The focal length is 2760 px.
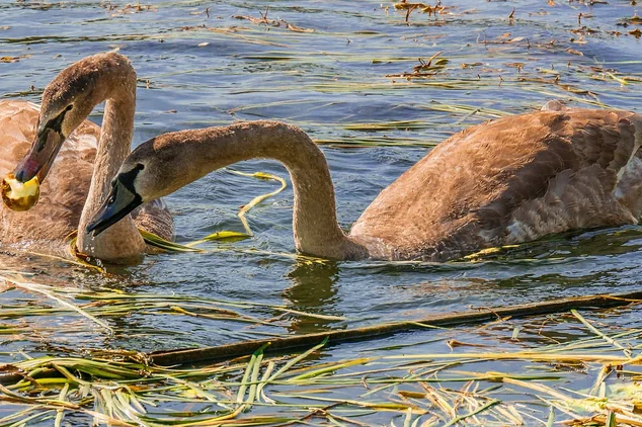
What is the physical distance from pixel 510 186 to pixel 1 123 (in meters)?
4.24

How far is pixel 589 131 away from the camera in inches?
832

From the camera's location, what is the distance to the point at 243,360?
13.9 metres

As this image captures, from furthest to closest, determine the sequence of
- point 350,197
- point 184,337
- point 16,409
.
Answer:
point 350,197 → point 184,337 → point 16,409

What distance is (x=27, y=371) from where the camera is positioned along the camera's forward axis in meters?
13.4

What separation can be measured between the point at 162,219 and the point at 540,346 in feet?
21.9

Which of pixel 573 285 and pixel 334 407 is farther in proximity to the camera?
pixel 573 285

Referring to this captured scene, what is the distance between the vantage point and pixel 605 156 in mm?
21160

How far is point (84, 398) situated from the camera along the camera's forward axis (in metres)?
12.9

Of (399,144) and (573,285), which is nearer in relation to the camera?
(573,285)

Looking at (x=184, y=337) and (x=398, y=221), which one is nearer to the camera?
(x=184, y=337)

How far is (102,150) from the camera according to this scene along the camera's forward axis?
19597mm

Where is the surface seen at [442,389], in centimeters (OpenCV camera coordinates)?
(57, 83, 1299)

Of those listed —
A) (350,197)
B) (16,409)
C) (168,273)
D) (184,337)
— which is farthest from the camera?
(350,197)

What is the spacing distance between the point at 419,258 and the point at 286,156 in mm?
1370

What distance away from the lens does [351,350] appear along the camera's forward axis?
46.9 feet

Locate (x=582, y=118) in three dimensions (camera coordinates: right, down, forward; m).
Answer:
(2.01, -0.73, 21.27)

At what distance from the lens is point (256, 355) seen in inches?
545

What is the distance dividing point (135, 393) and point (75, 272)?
19.2ft

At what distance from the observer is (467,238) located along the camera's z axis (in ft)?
64.3

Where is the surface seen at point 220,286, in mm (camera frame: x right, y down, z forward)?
(-647, 471, 17745)

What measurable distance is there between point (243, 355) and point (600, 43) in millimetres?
17384

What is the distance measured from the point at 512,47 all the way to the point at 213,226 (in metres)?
10.2
